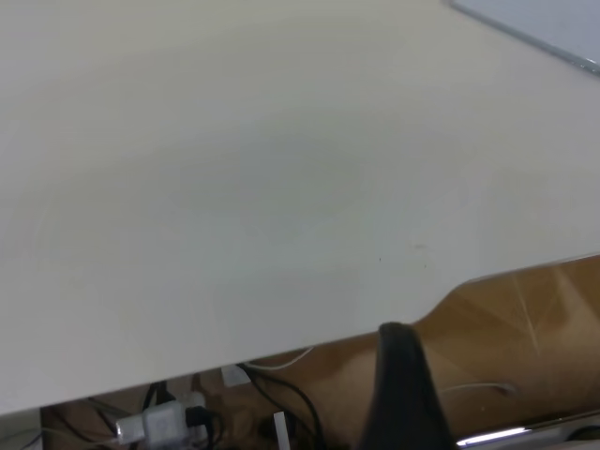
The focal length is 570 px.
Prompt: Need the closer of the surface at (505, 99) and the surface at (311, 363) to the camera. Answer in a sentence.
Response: Of the surface at (505, 99) and the surface at (311, 363), the one in front from the camera's view is the surface at (505, 99).

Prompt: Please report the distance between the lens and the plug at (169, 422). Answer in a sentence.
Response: The plug at (169, 422) lies at roughly 122.9 cm from the camera.

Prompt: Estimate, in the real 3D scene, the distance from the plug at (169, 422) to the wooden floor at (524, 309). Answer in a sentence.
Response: Measured point to point, the plug at (169, 422) and the wooden floor at (524, 309) are 82.2 cm apart.

